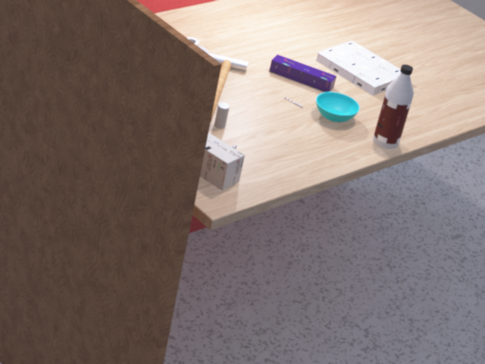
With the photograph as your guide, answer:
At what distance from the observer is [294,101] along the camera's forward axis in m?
3.234

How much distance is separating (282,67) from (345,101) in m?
0.210

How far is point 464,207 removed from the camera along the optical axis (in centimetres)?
464.8

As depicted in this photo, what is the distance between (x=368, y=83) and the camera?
3345 millimetres

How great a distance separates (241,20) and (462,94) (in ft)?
2.211

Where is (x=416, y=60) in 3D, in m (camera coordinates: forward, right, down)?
(3.574, 0.505, -0.353)

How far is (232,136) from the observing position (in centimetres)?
304.4

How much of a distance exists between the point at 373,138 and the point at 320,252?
115.8cm

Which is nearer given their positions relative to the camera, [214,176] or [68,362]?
[214,176]

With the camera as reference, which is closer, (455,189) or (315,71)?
(315,71)

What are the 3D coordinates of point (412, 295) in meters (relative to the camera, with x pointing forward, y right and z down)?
(4.137, 0.572, 0.381)

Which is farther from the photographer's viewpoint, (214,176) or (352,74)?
(352,74)

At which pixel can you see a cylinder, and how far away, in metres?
(221, 115), 3.040 metres

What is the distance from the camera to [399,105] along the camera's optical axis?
10.031 feet

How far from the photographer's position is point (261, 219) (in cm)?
434.2

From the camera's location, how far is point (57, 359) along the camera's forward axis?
3252 millimetres

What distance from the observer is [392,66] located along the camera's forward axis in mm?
3453

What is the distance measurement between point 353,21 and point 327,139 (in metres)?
0.715
